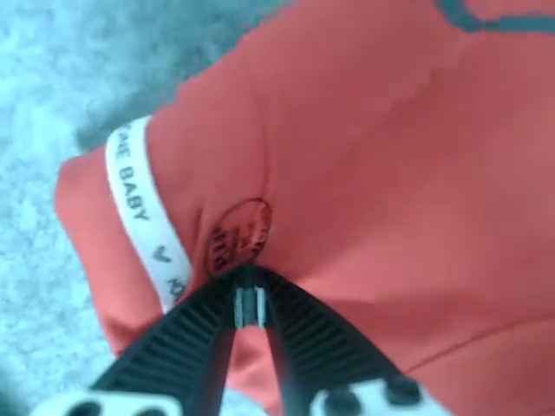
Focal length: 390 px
The red shirt seen at x=381, y=155 is at a depth of 109 millimetres.
The picture puts pixel x=186, y=236 at a depth of 107 millimetres.
Along the camera's viewing axis, pixel x=314, y=357 is 90 millimetres out.
The estimated distance from pixel x=314, y=357 to the red shirt seen at x=381, y=155 is 57 millimetres.
